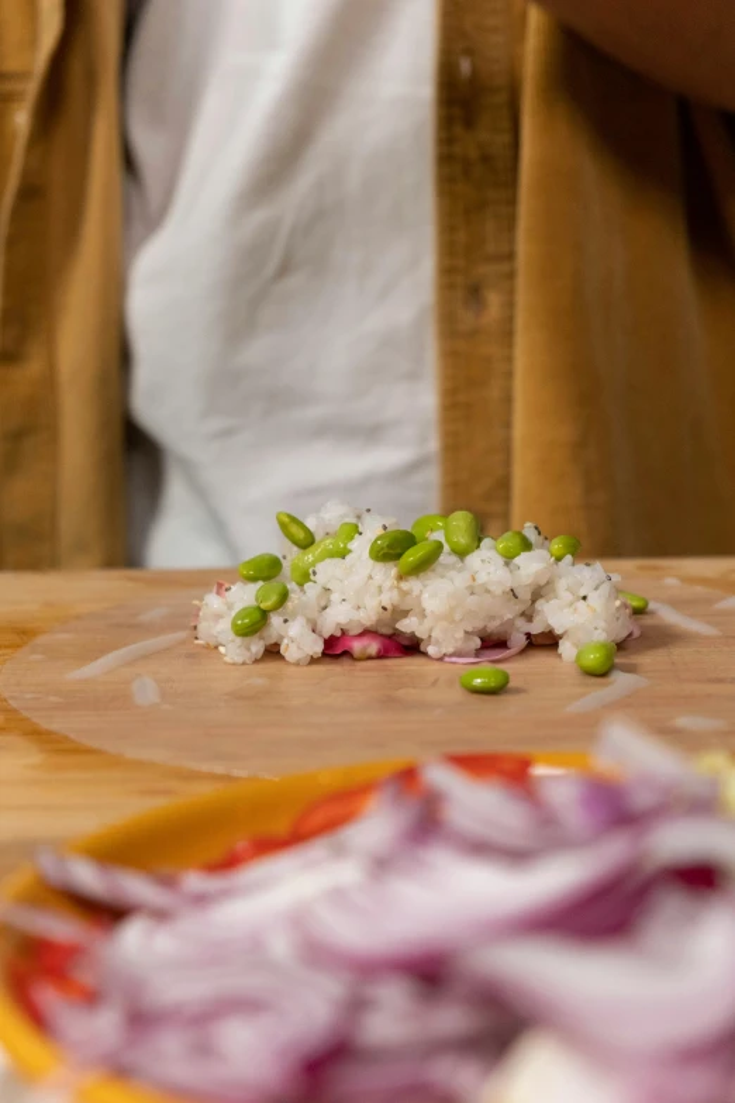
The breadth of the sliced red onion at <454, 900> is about 1.8 centimeters.
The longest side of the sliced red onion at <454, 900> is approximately 5.7 centimeters.
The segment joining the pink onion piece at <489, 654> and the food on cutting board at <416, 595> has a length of 2.8 centimeters.
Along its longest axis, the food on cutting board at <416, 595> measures 12.6 centimeters.
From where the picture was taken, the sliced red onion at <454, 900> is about 32.4 centimeters away.
